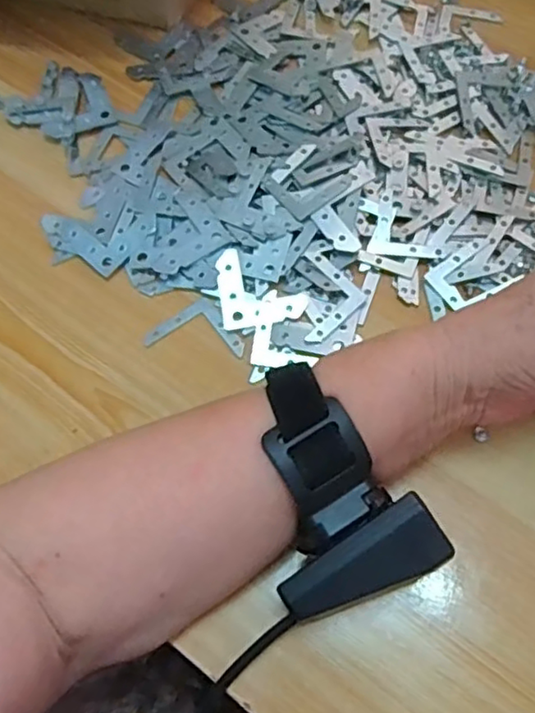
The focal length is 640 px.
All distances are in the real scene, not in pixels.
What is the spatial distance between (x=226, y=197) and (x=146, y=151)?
7.0 cm

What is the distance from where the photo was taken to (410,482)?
0.307 m

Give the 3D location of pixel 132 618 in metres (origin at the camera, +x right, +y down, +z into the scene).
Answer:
(-0.052, 0.101, 0.253)

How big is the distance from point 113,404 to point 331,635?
0.155 metres

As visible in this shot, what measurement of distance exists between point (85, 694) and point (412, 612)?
0.738ft

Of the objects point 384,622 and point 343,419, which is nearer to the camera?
point 343,419

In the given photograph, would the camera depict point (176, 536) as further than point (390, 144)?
No

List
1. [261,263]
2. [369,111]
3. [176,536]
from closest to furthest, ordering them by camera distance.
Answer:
[176,536]
[261,263]
[369,111]

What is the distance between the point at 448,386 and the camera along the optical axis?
26.1cm

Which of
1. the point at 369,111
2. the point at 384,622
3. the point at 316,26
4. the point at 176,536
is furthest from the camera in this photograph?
the point at 316,26

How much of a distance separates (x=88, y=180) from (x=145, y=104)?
7.1 centimetres

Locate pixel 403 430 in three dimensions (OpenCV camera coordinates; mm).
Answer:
(57, 31, 266)

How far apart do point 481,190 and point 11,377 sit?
0.288m

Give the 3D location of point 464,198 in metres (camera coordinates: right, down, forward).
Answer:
(0.116, -0.093, 0.374)

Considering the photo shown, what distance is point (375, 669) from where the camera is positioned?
277mm

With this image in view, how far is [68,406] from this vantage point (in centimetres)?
34.0

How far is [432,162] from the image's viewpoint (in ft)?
1.266

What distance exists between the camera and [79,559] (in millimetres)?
239

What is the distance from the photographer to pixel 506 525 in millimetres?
300

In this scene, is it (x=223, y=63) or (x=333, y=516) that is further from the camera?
(x=223, y=63)

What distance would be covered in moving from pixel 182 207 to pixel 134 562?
0.213 metres

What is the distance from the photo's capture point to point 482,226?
36.6cm

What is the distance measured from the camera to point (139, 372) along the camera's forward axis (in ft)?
1.132
